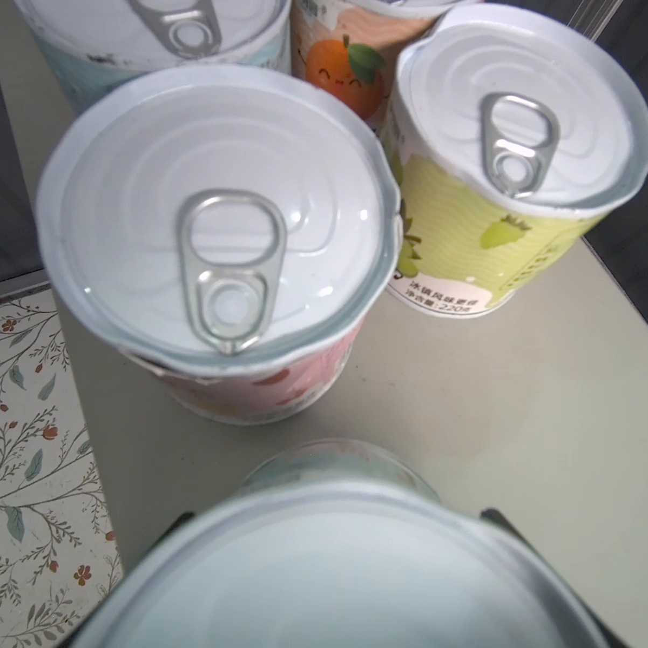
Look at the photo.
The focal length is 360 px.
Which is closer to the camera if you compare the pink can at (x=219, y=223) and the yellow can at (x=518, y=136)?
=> Of the two, the pink can at (x=219, y=223) and the yellow can at (x=518, y=136), the one nearest the camera is the pink can.
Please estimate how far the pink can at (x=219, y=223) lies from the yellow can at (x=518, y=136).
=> The straight-line distance between the pink can at (x=219, y=223) and the yellow can at (x=518, y=136) is 82 millimeters.
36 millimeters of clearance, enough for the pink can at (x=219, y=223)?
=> no
